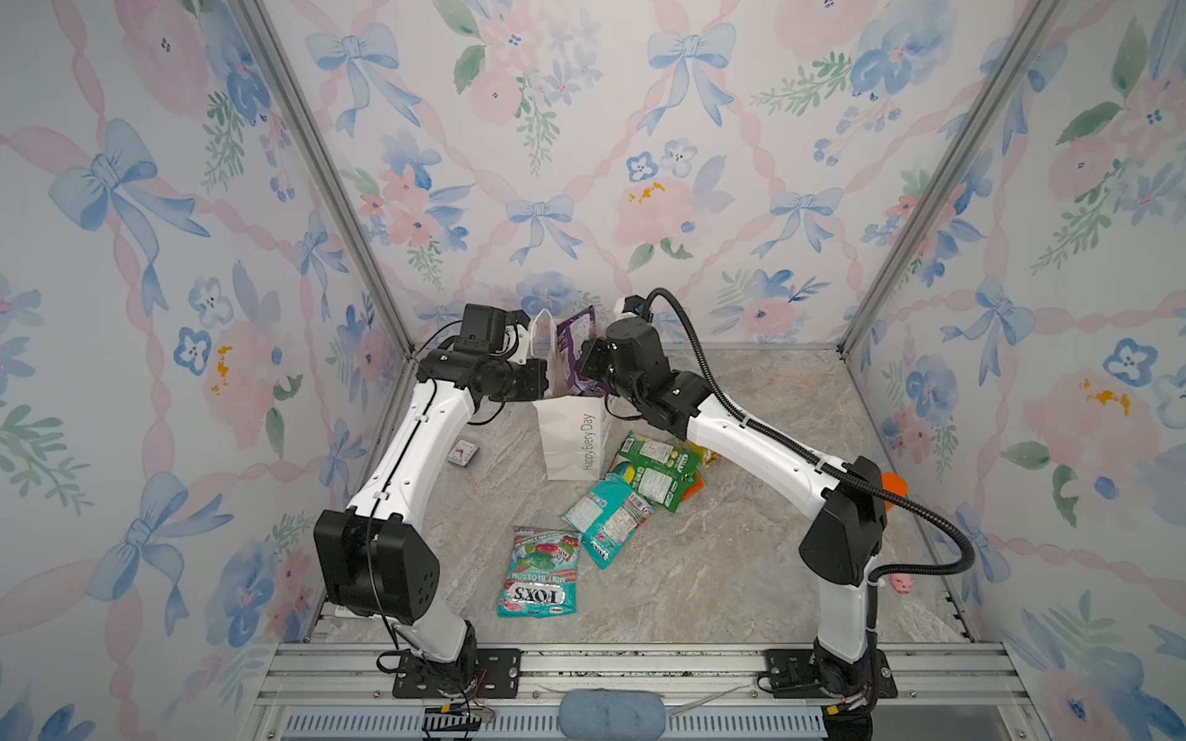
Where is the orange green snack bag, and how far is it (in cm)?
(699, 485), 95.3 cm
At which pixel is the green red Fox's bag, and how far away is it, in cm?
(542, 579), 83.1 cm
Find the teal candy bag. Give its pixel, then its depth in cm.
(611, 515), 89.5 cm
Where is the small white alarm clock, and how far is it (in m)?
(464, 452), 0.998 m
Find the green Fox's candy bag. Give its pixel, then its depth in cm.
(662, 470), 94.6 cm
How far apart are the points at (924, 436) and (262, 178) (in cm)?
134.5
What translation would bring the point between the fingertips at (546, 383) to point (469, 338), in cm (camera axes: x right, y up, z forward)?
-8.1, 5.6, -20.3
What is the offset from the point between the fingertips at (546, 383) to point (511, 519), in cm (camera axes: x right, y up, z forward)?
-8.2, -27.1, 9.7
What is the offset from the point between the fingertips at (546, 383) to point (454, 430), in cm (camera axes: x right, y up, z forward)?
-7.5, -6.3, -28.7
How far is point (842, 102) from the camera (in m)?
0.821
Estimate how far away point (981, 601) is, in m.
0.831
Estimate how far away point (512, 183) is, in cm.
93.6
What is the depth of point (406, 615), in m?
0.460
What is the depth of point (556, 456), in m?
0.904
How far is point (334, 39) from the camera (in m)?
0.747
